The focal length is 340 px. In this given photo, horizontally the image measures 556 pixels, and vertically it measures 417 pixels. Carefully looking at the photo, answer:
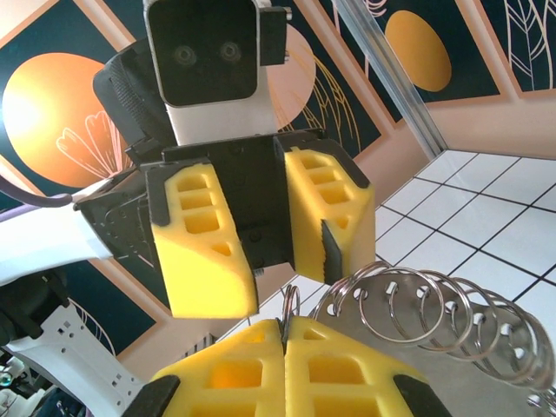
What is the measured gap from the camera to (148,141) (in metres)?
0.23

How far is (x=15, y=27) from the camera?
2.043ft

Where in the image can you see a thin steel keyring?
[291, 300]

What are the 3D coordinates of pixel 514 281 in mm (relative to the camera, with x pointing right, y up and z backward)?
(298, -88, -427)

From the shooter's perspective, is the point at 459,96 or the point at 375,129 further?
the point at 375,129

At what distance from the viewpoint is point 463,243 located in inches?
21.00

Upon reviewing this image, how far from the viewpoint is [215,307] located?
10.3cm

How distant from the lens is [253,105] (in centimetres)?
16.2

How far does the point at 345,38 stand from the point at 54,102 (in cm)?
61.6

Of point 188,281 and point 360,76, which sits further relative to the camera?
point 360,76

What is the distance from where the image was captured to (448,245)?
1.807 ft

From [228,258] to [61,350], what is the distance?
0.43 meters

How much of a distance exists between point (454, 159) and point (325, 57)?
0.36m

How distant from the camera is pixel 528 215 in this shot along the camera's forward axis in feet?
1.61

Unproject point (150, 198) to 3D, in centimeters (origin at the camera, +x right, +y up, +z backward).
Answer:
(-4.5, 0.5, -12.1)

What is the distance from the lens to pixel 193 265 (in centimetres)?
10.1

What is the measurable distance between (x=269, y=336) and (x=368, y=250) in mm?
56

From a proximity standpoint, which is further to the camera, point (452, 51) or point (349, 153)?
point (349, 153)
